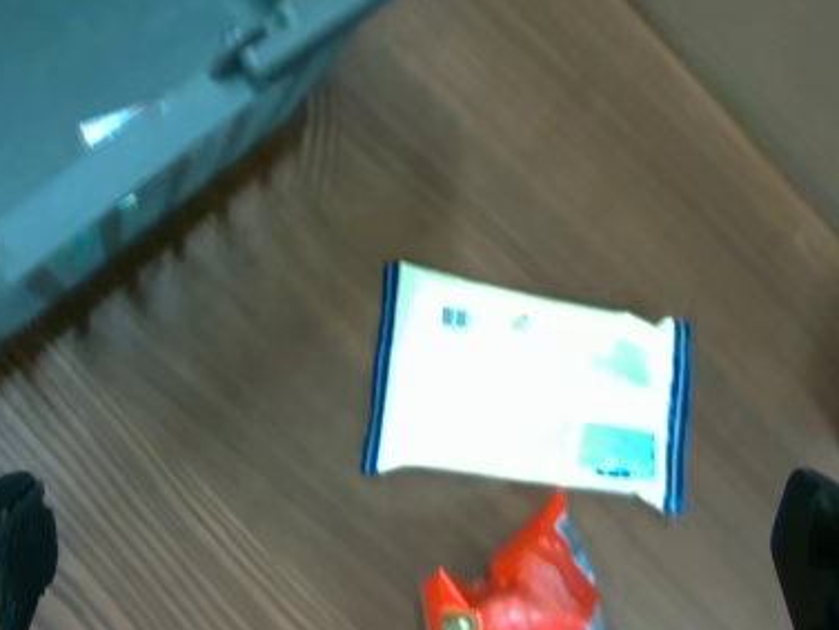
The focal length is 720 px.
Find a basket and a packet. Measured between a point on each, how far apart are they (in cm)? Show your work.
Basket: pixel (21, 32), depth ≈ 42.7 cm
Packet: pixel (530, 386), depth ≈ 48.7 cm
Gap across the image ≈ 38.3 cm
Depth gap = 48.7 - 42.7 = 6.0 cm
Straight-line distance = √(gap across the image² + depth gap²) = √(38.3² + 6.0²) = 38.8 cm
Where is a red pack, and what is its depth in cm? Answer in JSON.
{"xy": [519, 611], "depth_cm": 42.2}
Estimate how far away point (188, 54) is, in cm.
45.4
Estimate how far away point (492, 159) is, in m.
0.542
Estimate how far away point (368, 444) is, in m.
0.468
